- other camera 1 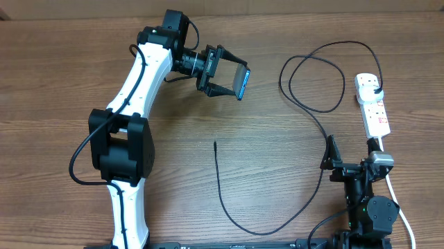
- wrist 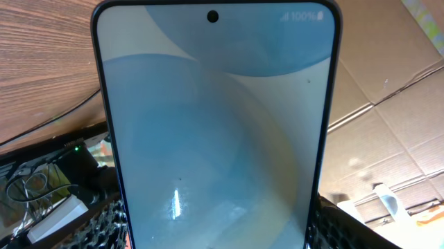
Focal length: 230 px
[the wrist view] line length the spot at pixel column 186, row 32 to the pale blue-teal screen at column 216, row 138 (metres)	0.035
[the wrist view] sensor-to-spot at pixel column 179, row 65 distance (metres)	0.070
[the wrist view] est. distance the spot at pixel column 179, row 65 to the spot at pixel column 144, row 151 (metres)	0.033
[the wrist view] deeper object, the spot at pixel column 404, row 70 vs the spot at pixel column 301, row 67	spot at pixel column 404, row 70
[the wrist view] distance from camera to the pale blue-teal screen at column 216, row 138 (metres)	0.078
